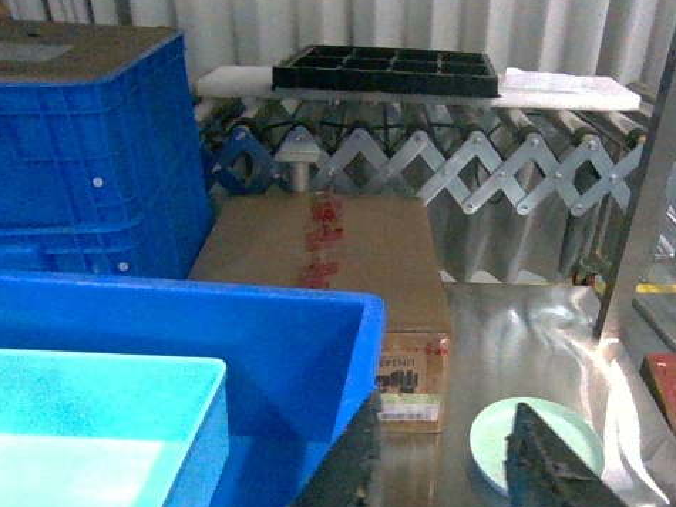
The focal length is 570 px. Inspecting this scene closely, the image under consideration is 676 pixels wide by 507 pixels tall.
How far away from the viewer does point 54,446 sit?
1.817 feet

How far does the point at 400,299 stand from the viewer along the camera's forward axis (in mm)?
797

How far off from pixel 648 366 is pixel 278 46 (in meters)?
1.24

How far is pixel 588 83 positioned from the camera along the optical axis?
125.0cm

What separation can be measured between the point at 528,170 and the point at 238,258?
1.932 feet

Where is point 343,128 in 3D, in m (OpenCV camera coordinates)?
(0.012, -0.238, 1.119)

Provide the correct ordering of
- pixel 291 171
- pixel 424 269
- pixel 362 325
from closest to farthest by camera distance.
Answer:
1. pixel 362 325
2. pixel 424 269
3. pixel 291 171

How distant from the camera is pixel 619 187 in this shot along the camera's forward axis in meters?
1.07

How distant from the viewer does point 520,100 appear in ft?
3.81

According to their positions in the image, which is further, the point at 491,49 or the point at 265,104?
the point at 491,49

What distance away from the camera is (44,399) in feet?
1.78

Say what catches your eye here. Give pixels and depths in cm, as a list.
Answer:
- pale green plate (494,440): 76.1 cm
- metal post (652,175): 82.3 cm

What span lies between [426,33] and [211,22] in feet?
1.87

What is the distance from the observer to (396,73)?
1161 mm

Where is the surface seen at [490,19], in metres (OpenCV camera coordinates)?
(0.395, -0.607, 1.489)

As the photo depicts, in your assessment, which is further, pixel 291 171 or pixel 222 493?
pixel 291 171

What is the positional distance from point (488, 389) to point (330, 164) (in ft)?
1.68

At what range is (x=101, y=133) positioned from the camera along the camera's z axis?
0.63 meters
